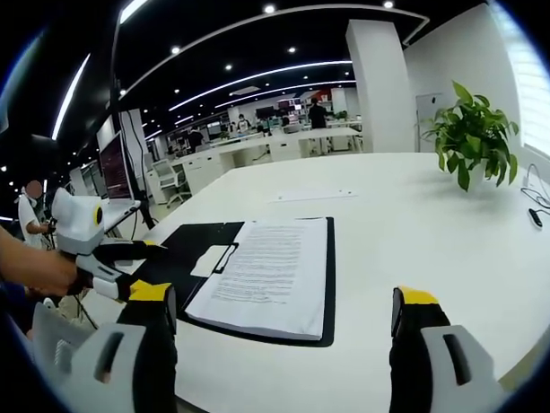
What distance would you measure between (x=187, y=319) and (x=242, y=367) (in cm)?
13.3

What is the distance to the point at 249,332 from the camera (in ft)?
0.717

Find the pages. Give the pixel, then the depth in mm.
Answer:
(273, 271), 314 mm

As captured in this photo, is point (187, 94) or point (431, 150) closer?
point (431, 150)

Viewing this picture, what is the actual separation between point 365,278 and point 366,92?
2769 mm

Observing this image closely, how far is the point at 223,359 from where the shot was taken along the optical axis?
182 mm

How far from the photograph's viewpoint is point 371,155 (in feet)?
3.136

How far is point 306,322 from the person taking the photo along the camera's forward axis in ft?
0.692

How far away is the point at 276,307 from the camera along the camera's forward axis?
0.799 feet

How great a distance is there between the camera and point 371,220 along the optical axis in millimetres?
404

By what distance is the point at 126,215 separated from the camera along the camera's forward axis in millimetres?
461

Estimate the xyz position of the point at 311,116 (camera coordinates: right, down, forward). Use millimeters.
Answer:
(864, -2151, 4092)

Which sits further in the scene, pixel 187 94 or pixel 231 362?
pixel 187 94

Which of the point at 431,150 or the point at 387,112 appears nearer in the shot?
the point at 387,112

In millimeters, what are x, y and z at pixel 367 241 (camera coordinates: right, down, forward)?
(184, 71, 343)

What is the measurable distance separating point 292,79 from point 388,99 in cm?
442.4

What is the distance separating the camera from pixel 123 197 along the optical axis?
51.5 cm

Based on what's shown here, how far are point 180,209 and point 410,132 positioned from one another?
3.030 metres
